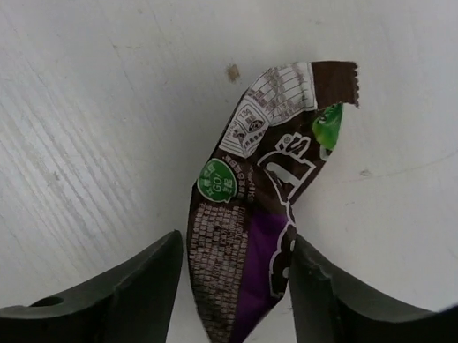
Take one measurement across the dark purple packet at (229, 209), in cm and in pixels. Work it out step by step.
Real size ≈ 3.7 cm
Edges: (193, 195), (295, 235)
Size in pixels = sqrt((295 - 193)^2 + (235 - 195)^2) = 110 px
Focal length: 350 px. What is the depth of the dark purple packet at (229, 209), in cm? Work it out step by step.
Distance = focal length * real size / size in pixels = 350 * 3.7 / 110 = 11.8 cm
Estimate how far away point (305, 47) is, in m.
0.138
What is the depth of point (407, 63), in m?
0.146
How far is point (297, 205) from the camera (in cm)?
15.6
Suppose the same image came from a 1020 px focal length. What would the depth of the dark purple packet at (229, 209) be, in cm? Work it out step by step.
Distance = focal length * real size / size in pixels = 1020 * 3.7 / 110 = 34.3 cm
